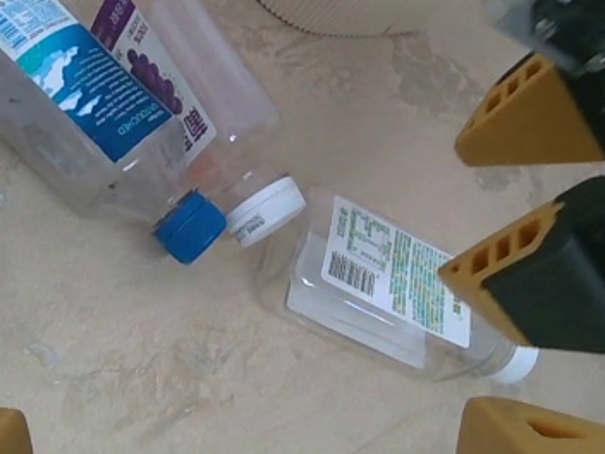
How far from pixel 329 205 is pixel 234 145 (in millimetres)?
64

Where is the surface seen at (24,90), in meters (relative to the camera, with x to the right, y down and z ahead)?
(-0.119, -0.059, 0.275)

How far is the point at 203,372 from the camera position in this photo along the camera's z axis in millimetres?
317

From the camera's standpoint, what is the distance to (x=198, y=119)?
0.310 m

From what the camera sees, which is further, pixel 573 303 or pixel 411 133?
pixel 411 133

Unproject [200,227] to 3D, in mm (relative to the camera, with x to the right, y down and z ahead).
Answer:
(-47, 0, 302)

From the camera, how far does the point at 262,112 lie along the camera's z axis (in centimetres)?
32.1

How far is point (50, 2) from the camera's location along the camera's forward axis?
0.945ft

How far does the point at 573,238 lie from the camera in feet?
0.714

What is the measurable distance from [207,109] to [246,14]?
0.162 meters

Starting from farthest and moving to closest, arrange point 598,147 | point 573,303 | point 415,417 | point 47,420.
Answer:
point 415,417, point 598,147, point 47,420, point 573,303

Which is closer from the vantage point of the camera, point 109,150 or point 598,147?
point 109,150

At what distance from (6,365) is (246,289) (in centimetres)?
12.6

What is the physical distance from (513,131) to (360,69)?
195 mm

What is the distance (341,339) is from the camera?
37.0cm

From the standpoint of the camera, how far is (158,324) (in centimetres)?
31.4

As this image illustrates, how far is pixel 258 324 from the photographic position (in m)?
0.345
